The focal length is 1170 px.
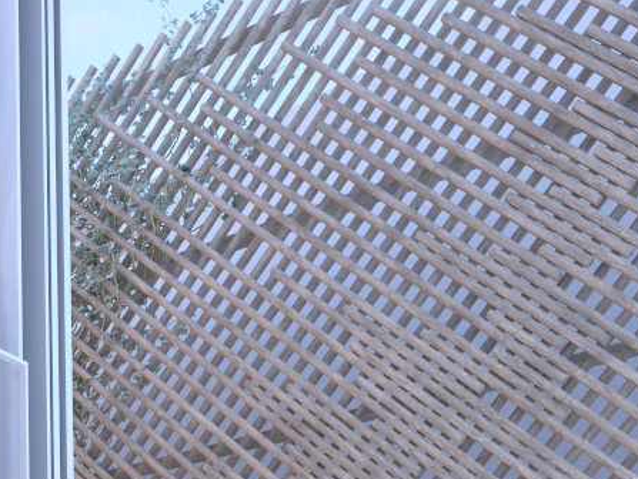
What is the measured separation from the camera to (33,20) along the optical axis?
2.98 metres

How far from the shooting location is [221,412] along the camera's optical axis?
14.8 ft

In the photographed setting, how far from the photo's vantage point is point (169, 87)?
17.3ft

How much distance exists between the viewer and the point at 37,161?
2813mm

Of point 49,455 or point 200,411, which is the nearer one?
point 49,455

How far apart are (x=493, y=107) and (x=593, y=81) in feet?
4.56

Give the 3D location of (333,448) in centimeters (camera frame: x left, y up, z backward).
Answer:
(-6, -65, -417)

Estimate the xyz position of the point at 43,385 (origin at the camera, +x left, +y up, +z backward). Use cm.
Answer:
(57, -27, -256)

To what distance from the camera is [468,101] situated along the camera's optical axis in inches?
181

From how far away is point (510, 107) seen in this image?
4510mm

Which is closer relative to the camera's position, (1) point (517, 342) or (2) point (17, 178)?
(2) point (17, 178)

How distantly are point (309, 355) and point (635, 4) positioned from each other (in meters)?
1.41

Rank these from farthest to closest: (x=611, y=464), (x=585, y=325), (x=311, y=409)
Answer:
(x=311, y=409) > (x=585, y=325) > (x=611, y=464)

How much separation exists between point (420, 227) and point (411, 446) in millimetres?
778

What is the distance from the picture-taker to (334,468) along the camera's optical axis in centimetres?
413

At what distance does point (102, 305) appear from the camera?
192 inches

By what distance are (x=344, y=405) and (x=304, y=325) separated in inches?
12.6

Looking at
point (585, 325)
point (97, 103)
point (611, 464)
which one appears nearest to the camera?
point (611, 464)

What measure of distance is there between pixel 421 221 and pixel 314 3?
41.7 inches

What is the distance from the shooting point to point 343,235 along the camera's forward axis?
178 inches

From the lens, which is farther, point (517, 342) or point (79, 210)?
point (79, 210)

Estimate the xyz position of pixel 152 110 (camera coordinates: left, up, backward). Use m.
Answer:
(0.65, 0.46, -5.22)

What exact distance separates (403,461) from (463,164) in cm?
102
